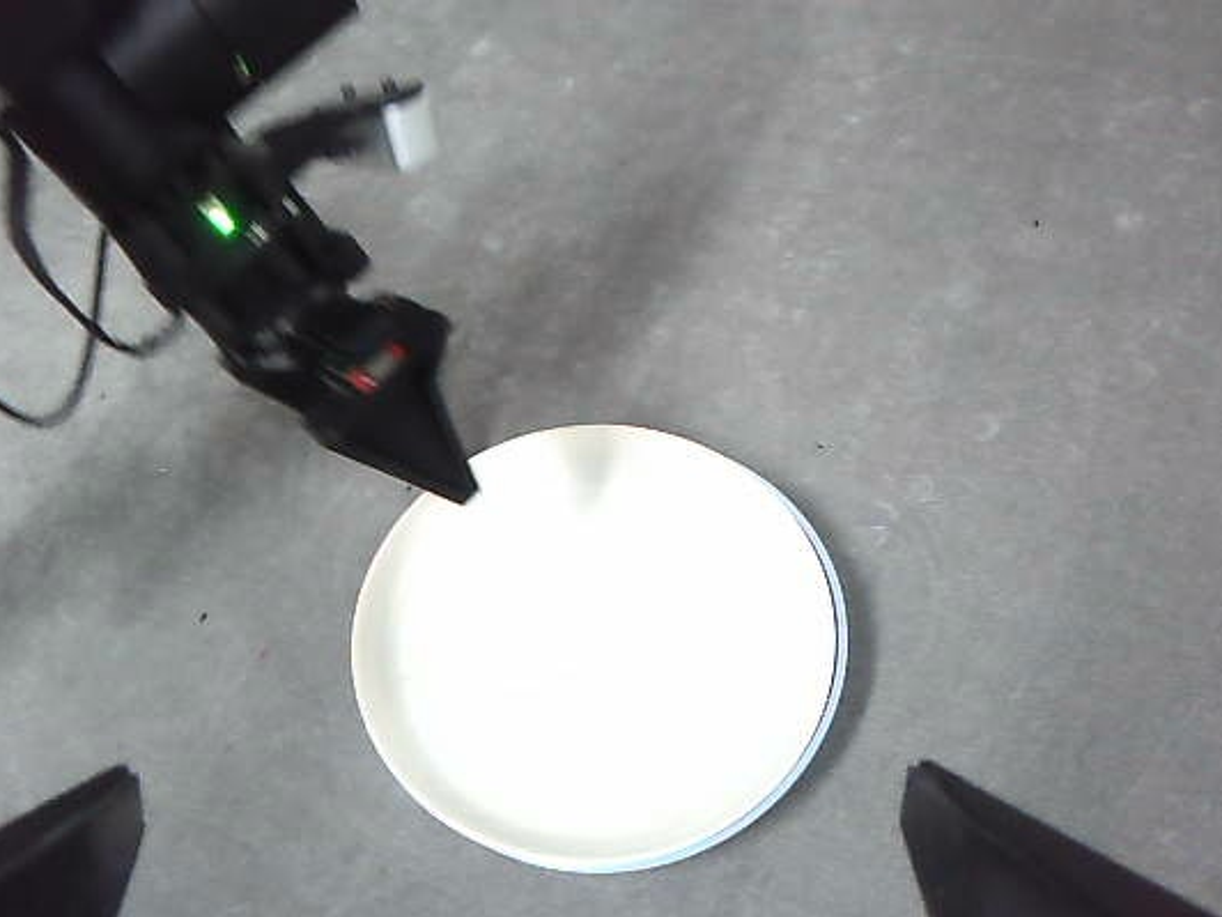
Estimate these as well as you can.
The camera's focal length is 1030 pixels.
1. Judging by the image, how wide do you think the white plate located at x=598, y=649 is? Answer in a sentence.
Edge to edge, the white plate located at x=598, y=649 spans 21.5 centimetres.
